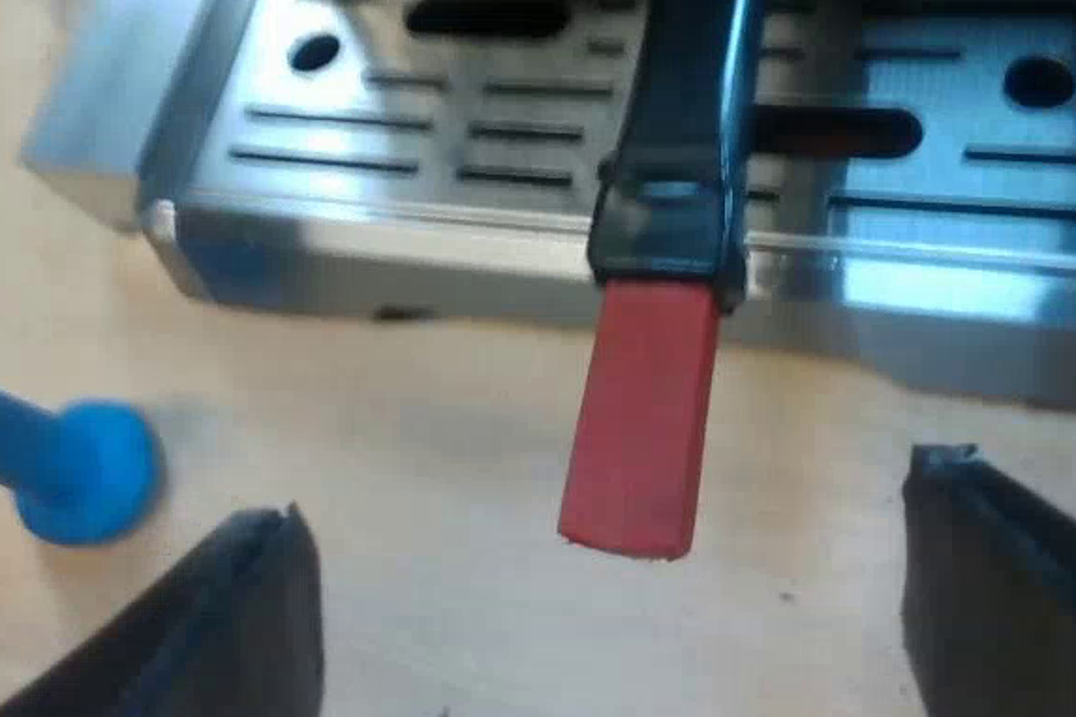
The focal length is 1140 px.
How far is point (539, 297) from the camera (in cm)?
34.0
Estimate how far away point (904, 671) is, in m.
0.310
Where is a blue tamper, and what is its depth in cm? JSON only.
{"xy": [79, 468], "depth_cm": 36.9}
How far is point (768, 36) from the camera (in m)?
0.335
